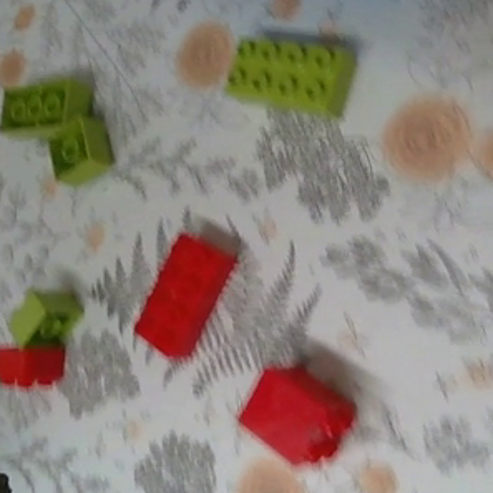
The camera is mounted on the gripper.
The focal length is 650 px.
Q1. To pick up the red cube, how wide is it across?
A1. 2 inches.

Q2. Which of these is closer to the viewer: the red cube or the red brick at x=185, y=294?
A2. The red cube.

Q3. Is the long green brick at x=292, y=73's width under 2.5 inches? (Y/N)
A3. Y.

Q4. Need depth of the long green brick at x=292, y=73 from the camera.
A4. 13 inches.

